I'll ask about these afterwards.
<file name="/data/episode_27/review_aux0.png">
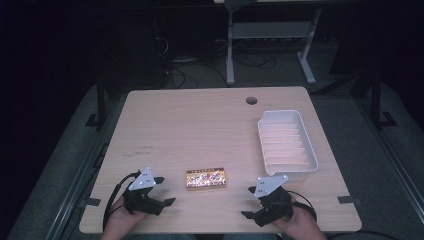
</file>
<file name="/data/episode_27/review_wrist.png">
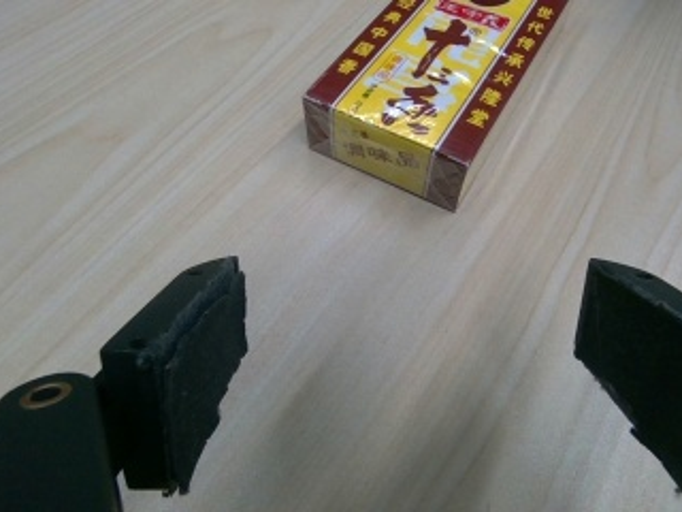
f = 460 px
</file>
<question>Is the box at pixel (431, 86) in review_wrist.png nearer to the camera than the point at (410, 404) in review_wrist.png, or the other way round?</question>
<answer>The point at (410, 404) in review_wrist.png.</answer>
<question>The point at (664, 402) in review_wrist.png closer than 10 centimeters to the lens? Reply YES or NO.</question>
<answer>YES.</answer>
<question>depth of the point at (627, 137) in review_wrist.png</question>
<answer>Approximately 16.7 centimeters.</answer>
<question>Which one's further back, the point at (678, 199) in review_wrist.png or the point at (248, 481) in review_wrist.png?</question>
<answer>The point at (678, 199) in review_wrist.png.</answer>
